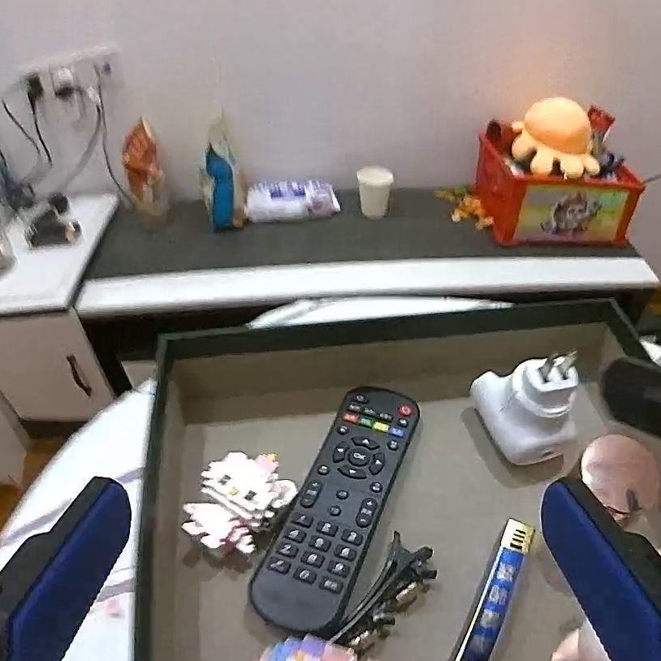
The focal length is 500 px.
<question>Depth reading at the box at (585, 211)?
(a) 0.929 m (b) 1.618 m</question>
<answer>a</answer>
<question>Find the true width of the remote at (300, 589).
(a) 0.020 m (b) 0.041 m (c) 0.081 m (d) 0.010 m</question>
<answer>b</answer>
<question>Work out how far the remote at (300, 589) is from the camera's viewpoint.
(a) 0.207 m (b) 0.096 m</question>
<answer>a</answer>
